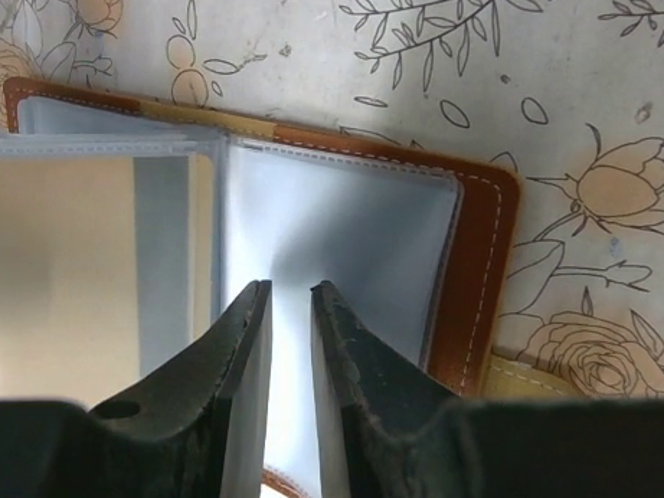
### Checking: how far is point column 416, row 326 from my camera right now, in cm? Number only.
14.3

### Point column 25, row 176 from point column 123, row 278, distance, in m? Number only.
0.035

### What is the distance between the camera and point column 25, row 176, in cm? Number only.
13.1

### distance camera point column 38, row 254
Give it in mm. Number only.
139

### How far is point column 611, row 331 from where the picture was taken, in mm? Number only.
125

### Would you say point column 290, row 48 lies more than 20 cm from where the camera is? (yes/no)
No

